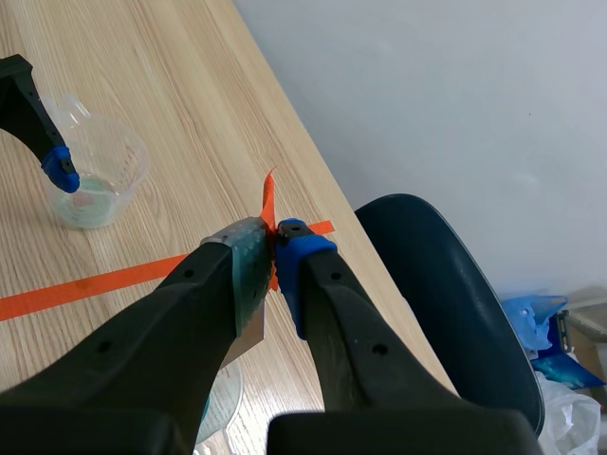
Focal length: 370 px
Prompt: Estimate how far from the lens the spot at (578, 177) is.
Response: 1162 mm

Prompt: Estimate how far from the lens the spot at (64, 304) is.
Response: 338 mm

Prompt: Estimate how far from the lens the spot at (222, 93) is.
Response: 603 mm

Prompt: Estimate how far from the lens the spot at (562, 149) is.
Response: 1085 mm

